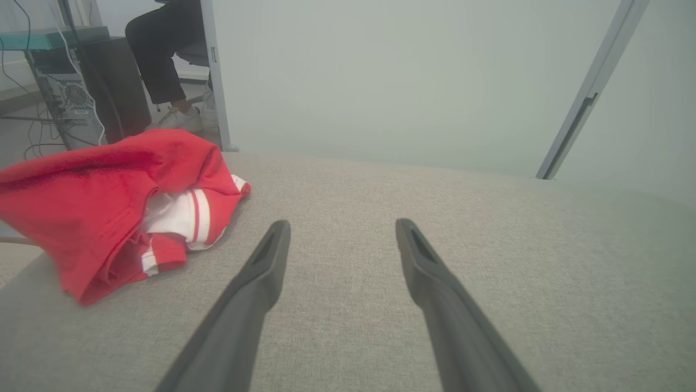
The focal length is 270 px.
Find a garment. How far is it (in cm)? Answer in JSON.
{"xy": [103, 206], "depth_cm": 21.8}
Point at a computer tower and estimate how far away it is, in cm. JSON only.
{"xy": [65, 97], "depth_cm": 102.2}
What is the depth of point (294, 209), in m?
0.338
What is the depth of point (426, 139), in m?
0.780
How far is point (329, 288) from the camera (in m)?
0.247
